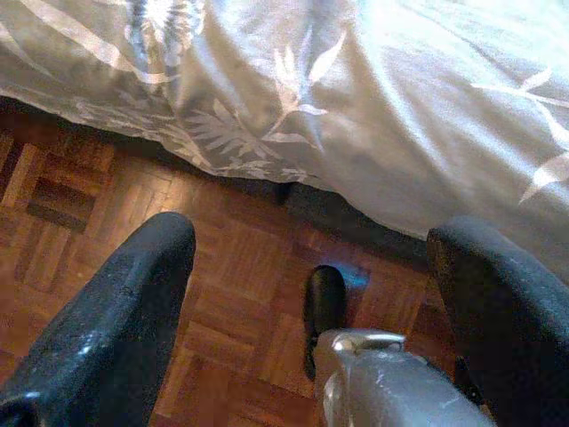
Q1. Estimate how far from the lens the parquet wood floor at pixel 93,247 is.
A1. Looking through the camera, the parquet wood floor at pixel 93,247 is about 686 millimeters away.

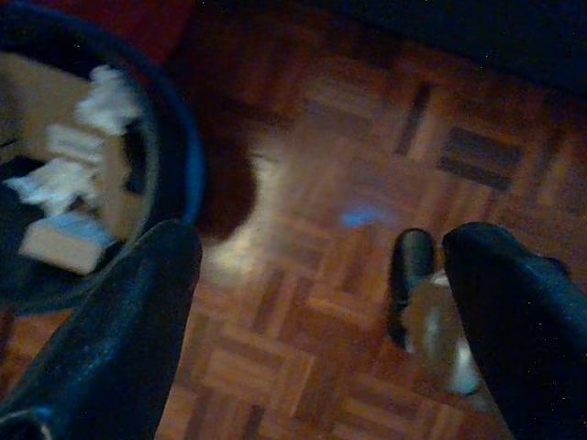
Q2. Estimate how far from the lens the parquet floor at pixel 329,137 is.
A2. Looking through the camera, the parquet floor at pixel 329,137 is about 650 millimeters away.

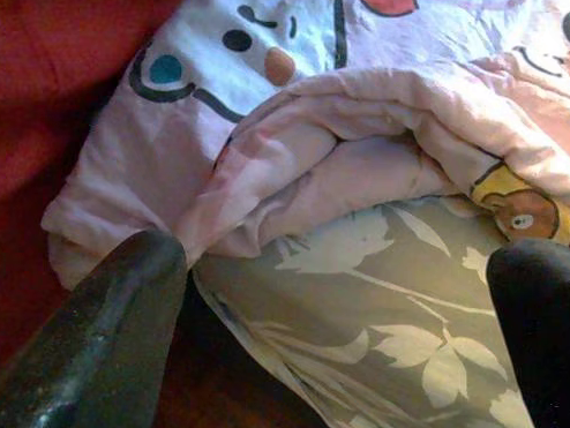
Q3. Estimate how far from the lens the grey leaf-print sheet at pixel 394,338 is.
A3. Looking through the camera, the grey leaf-print sheet at pixel 394,338 is about 320 millimeters away.

